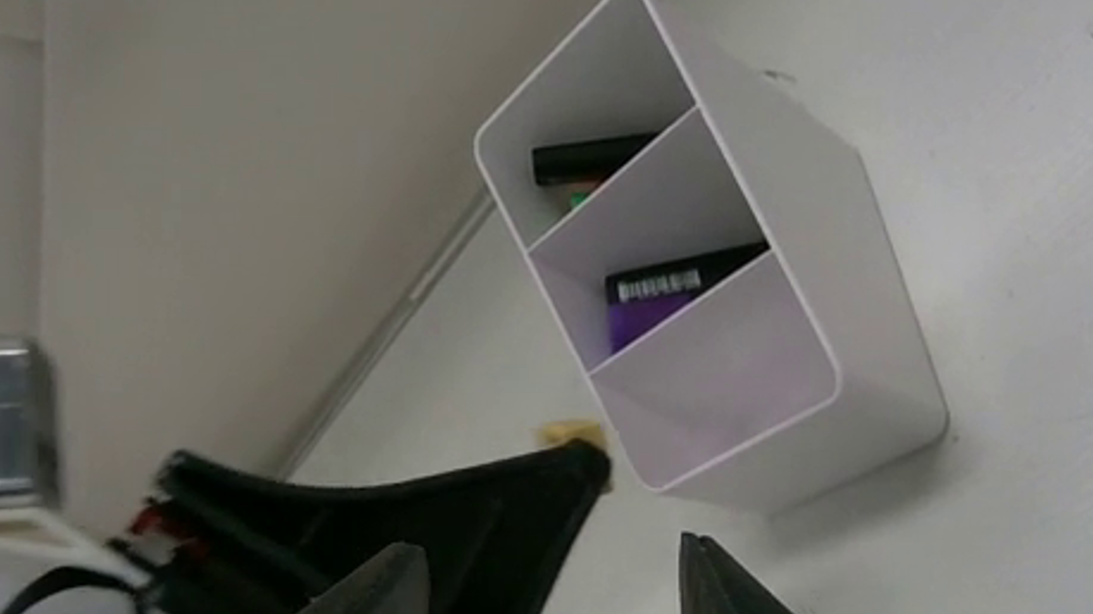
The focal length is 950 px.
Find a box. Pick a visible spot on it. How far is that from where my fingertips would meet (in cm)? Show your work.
Where the fingertips would meet: at (552, 559), depth: about 14.9 cm
Box: at (746, 315), depth: about 33.0 cm
Forward = object depth - fingertip depth = 33.0 - 14.9 = 18.1 cm
Right of the fingertips: about 6.2 cm
Down from the fingertips: about -6.2 cm
Total distance = sqrt(forward^2 + right^2 + down^2) = sqrt(18.1^2 + 6.2^2 + (-6.2)^2) = 20.1 cm
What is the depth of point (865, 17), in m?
0.410
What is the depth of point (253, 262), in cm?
64.0
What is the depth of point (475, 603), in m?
0.245
